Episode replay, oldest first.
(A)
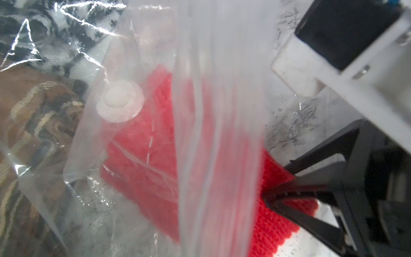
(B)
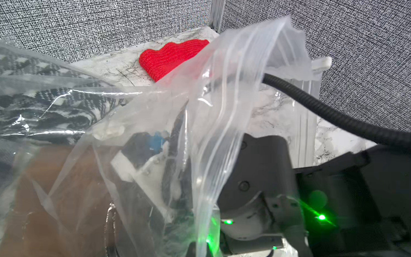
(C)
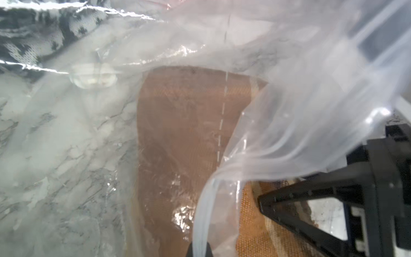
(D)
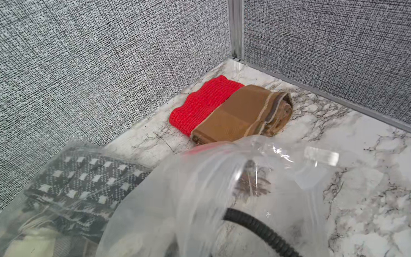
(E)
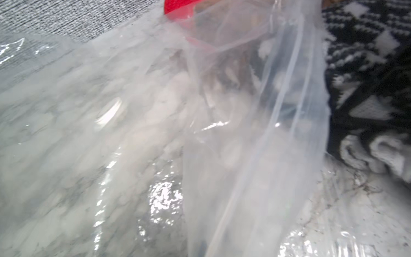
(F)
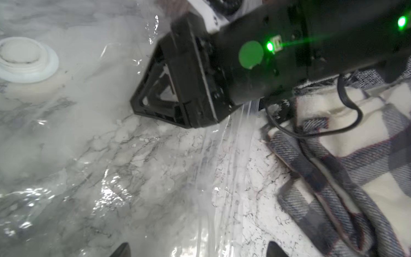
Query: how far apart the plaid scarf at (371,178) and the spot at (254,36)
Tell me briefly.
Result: Somewhere around 234 millimeters.
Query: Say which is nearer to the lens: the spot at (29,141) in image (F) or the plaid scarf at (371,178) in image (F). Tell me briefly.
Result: Should be the spot at (29,141) in image (F).
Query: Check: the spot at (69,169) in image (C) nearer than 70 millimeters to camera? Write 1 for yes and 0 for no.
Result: 0
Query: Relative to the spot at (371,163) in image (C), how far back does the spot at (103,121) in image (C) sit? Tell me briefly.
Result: Looks like 91 millimeters.
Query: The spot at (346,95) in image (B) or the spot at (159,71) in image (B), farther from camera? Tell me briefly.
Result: The spot at (346,95) in image (B).
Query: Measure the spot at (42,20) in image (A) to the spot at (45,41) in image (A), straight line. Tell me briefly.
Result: The distance is about 19 millimeters.
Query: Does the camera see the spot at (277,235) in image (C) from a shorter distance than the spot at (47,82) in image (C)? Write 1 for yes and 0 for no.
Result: 1
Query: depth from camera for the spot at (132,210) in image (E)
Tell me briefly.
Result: Looks like 177 millimeters.
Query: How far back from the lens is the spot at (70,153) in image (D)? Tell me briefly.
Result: Estimated at 447 millimeters.
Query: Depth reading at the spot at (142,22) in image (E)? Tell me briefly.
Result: It's 397 millimeters away.
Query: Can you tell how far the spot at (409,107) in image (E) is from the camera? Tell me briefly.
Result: It's 117 millimeters away.
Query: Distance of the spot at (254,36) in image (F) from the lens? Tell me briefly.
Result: I'd estimate 114 millimeters.
